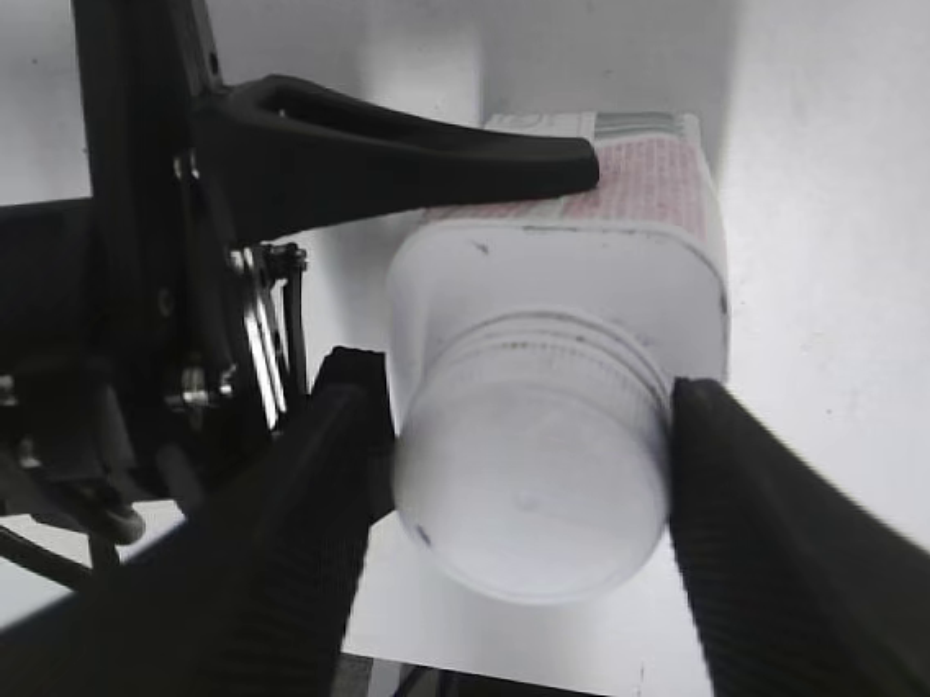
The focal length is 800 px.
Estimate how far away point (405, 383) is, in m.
0.12
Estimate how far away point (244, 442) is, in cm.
15.5
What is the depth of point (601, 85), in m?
0.21
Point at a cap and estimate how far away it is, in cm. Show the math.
Pixel: (532, 485)
Opposite edges: (531, 313), (531, 602)
Size in pixels = 602 - 313 = 289 px
Real size ≈ 3.6 cm
Depth = focal length × real size / size in pixels = 800 × 3.6 / 289 = 10.0 cm
